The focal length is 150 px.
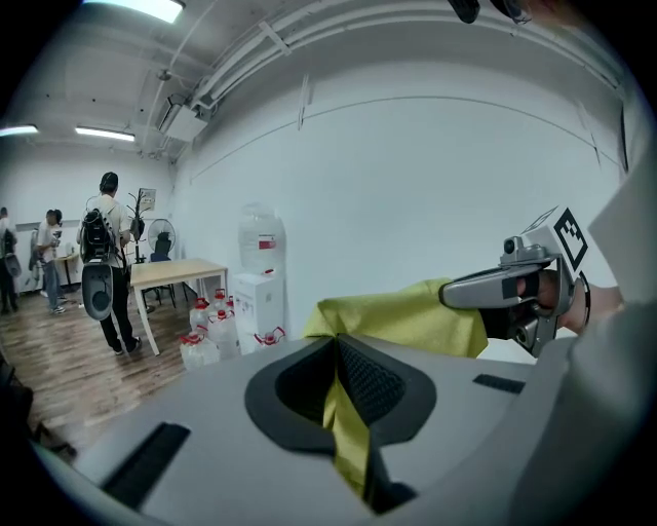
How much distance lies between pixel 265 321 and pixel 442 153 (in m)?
1.57

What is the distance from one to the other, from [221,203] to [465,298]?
2190 mm

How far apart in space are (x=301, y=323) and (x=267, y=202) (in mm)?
1043

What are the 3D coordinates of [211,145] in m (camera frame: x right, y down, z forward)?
(-1.860, -1.828, 1.748)

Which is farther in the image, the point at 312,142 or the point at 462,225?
the point at 312,142

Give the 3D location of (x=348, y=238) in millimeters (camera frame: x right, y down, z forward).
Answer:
(116, -136, 945)

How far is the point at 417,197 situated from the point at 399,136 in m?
0.41

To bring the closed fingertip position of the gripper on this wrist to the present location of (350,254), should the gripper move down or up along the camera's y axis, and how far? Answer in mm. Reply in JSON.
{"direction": "up", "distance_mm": 94}

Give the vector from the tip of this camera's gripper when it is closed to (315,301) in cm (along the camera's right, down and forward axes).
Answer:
(-11.0, 24.0, 98.2)

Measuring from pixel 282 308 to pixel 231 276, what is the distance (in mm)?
838

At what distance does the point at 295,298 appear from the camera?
1.18 m

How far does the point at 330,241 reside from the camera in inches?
39.47

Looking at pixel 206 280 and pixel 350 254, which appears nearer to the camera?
pixel 350 254

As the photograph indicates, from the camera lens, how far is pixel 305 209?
1.07m

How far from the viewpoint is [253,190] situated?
1307 mm

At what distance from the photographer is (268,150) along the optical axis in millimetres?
1191

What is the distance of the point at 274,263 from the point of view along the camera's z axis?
1153mm

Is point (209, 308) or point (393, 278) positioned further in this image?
point (209, 308)

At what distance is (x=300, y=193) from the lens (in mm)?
1075

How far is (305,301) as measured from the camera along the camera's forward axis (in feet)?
3.72

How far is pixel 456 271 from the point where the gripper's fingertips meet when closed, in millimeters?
870

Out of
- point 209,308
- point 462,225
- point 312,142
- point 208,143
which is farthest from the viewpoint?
point 208,143

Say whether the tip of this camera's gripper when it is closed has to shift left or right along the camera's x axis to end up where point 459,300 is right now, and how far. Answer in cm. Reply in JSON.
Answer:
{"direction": "right", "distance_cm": 11.3}

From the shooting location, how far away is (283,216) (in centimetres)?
115.8

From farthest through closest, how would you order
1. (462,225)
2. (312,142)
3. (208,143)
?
(208,143), (312,142), (462,225)

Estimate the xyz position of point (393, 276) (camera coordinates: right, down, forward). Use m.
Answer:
(0.363, 0.091, 0.840)

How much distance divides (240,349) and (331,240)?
1211 mm
